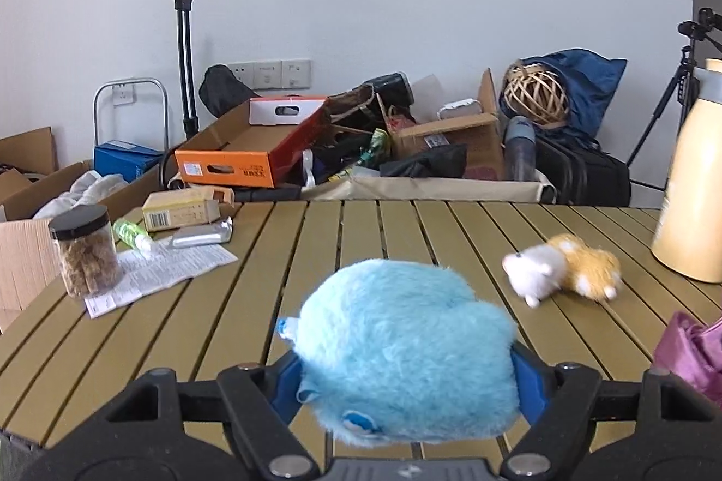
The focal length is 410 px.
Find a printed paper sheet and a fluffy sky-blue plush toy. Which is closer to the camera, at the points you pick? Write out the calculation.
Printed paper sheet: pixel (164, 270), depth ≈ 45.1 cm
Fluffy sky-blue plush toy: pixel (409, 352), depth ≈ 11.7 cm
Compare the depths: 11.7 < 45.1
Answer: fluffy sky-blue plush toy
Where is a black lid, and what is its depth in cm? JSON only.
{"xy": [79, 221], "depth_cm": 36.4}
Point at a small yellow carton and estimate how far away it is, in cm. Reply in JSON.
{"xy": [180, 210], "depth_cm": 56.0}
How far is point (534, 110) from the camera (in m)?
1.090
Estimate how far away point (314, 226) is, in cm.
60.3
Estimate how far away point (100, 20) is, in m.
0.885
